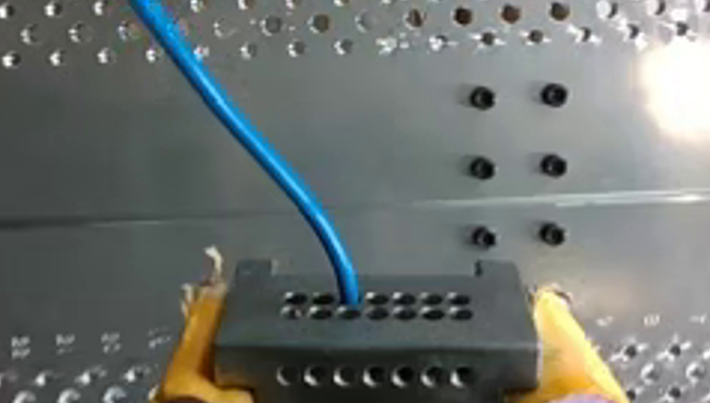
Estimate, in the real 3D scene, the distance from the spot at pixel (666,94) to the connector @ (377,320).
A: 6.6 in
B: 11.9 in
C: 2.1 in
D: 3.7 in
B
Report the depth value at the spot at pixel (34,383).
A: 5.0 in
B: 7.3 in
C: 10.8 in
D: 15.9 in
D
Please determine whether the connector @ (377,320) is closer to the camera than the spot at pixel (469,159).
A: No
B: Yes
B
